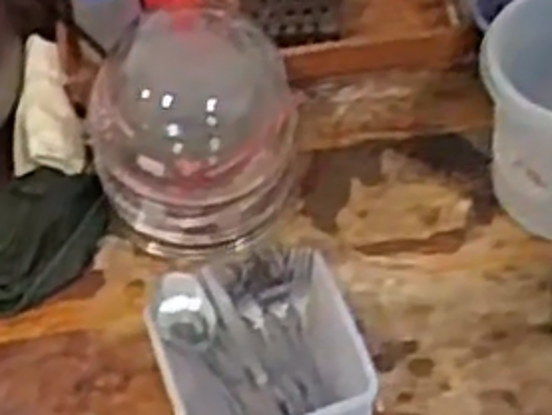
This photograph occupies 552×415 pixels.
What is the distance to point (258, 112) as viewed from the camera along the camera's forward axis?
3.275 feet

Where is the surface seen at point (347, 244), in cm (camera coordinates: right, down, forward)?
(6.4, 3.3, 108.5)

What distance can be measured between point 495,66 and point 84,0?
1.408 feet

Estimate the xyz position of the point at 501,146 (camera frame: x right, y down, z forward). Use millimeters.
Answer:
(186, -50, 997)

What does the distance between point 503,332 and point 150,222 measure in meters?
0.310

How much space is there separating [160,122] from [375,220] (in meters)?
0.231

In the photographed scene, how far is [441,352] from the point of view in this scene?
1001 millimetres

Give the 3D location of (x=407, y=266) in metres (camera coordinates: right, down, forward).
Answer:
(0.115, 0.051, 1.062)

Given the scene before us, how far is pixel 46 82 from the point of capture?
1.156 meters

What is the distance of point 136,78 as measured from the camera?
0.995 metres

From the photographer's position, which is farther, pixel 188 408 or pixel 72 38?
pixel 72 38

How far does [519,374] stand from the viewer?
3.229 feet

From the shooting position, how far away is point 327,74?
46.93 inches

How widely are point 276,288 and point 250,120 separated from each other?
0.170m

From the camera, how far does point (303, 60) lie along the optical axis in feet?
3.910

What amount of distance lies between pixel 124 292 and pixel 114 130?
6.16 inches

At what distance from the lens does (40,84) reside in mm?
1152

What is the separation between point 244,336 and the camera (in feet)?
2.940

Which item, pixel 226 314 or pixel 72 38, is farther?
pixel 72 38

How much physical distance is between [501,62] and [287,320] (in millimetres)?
270
